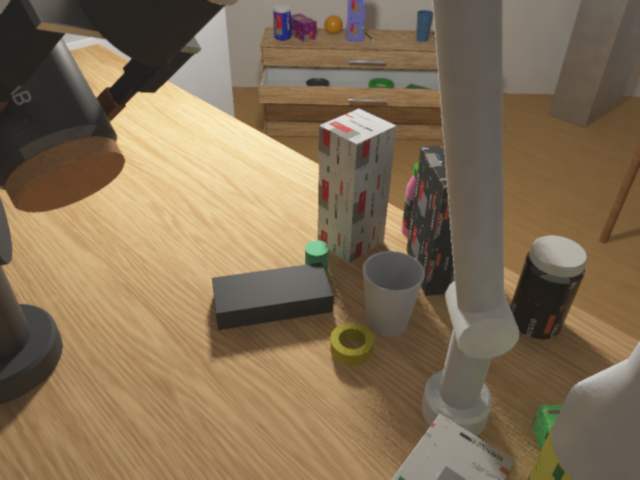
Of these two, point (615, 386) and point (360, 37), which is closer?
point (615, 386)

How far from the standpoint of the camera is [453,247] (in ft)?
1.470

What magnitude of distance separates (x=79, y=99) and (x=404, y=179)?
199.0 centimetres

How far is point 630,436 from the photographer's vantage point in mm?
344

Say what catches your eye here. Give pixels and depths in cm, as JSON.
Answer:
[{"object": "box", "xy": [271, 295], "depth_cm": 69.2}, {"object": "jar", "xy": [56, 138], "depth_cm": 34.0}]

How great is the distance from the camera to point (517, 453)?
561 mm

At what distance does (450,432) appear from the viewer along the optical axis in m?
0.503

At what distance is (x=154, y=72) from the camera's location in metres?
0.381

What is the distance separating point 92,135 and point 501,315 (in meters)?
0.345

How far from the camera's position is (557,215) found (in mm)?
2092

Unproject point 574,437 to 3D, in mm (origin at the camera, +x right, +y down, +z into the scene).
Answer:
(170, 132, 371)

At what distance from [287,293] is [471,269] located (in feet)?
0.989

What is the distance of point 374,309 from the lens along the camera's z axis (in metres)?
0.656

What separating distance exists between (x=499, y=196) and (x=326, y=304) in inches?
13.32

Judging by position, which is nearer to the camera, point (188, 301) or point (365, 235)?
point (188, 301)

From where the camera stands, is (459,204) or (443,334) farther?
(443,334)

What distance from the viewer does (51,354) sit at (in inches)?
24.49

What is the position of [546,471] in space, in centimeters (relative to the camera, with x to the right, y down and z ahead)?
(16.8, 17.2, 41.2)
